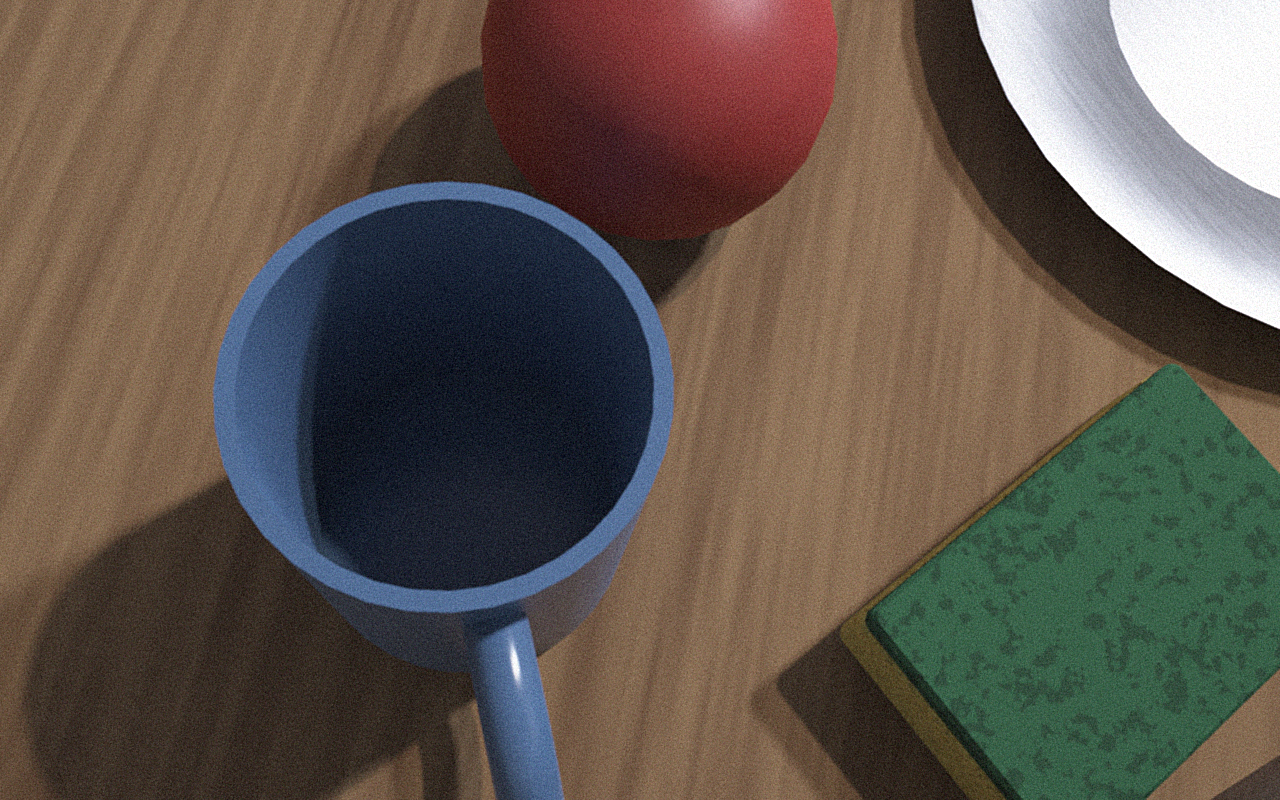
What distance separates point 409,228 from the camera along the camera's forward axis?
0.19 meters

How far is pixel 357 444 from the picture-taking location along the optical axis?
0.25 metres

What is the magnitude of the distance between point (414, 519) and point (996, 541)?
11.9cm

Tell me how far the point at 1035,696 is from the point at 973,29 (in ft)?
0.57

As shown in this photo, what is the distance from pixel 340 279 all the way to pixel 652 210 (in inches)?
2.71

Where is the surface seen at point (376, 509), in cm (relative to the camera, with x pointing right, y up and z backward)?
(-5.5, -2.3, -24.7)

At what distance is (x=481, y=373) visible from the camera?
0.26m

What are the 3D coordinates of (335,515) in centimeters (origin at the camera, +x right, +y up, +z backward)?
(-6.3, -2.4, -24.5)

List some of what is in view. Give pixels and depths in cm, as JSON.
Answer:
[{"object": "mug", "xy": [451, 434], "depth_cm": 25.3}]

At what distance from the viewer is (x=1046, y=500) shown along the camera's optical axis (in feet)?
0.78

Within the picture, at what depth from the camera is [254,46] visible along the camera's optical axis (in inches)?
11.16

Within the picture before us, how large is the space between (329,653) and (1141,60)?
0.24 m

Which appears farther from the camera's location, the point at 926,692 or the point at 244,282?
the point at 244,282

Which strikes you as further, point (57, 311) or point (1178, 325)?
point (1178, 325)

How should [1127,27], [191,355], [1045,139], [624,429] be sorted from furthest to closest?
[1127,27], [1045,139], [191,355], [624,429]

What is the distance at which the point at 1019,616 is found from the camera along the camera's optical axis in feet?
0.76

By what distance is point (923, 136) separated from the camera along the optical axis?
294 mm

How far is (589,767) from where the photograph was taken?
23.8 centimetres
